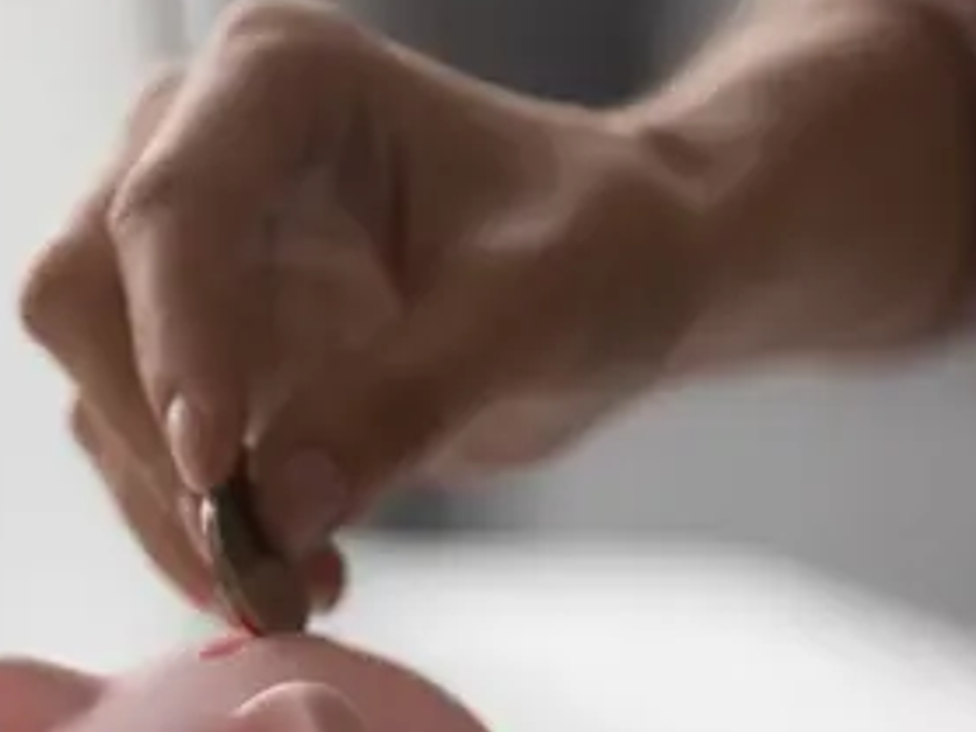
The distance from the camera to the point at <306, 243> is 79.7 centimeters.
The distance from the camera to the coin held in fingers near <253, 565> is 76.7 centimeters.
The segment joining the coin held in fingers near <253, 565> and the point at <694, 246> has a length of 12.7 centimeters.
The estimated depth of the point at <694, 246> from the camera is 86.0 centimeters.
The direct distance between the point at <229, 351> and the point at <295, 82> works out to 5.6 centimeters.
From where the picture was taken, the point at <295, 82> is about 79.9 centimeters away.
